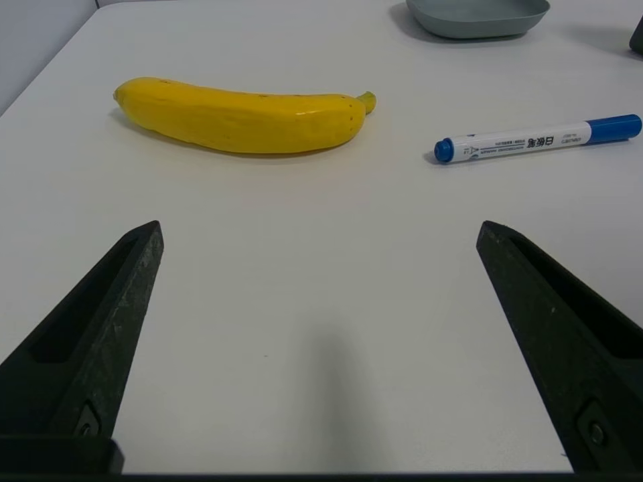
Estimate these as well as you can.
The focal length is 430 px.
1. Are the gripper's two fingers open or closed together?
They are open, with a wide gap between them.
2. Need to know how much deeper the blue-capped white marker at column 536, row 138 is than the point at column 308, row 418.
Roughly 126 millimetres.
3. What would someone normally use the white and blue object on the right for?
It is a marker, normally used for writing or drawing.
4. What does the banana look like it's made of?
Shiny, painted-looking plastic
